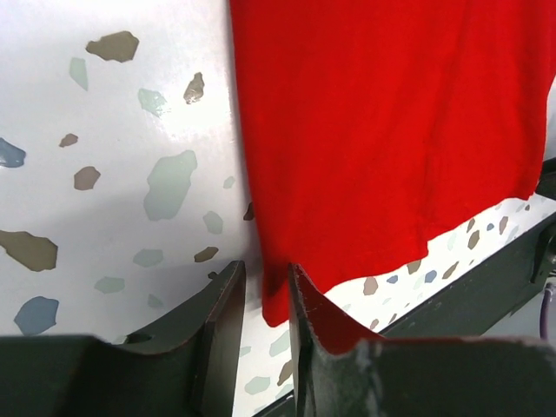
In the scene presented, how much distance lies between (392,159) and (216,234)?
0.314 feet

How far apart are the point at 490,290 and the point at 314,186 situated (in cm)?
27.2

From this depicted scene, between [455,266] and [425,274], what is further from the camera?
[455,266]

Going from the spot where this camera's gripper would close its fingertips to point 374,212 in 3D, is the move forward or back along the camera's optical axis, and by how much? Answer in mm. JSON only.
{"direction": "forward", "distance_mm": 30}

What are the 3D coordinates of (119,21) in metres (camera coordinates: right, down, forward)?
(-0.045, -0.052, 0.092)

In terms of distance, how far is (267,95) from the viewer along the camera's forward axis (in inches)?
4.74

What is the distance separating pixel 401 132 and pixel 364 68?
0.143 ft

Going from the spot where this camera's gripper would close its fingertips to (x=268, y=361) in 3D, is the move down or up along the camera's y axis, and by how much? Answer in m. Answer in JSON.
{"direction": "down", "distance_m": 0.061}

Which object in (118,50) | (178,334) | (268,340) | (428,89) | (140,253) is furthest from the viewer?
(268,340)

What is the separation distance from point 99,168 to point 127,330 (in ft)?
0.22

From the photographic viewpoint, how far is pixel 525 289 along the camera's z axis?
38.1 cm

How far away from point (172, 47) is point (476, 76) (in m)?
0.16

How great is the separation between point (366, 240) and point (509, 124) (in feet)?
0.42

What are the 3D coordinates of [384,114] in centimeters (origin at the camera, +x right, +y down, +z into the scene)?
(4.6, -4.4, 15.3)

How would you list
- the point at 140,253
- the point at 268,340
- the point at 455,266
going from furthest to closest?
the point at 455,266 > the point at 268,340 > the point at 140,253

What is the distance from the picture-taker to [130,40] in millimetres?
95

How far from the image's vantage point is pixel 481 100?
192mm

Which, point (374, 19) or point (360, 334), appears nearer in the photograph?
point (360, 334)

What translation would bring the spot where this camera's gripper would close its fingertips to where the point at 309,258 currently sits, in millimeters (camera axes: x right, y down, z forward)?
(21, -1, 17)

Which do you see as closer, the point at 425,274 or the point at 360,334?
the point at 360,334

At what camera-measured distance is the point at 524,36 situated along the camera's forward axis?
186 mm

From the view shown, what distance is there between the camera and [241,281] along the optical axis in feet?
0.47

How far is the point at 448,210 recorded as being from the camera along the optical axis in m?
0.21

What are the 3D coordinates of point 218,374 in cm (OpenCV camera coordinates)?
(-1.7, 4.4, 9.0)

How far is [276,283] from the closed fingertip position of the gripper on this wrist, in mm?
14

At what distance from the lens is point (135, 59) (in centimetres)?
9.7

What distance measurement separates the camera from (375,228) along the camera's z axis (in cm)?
18.2
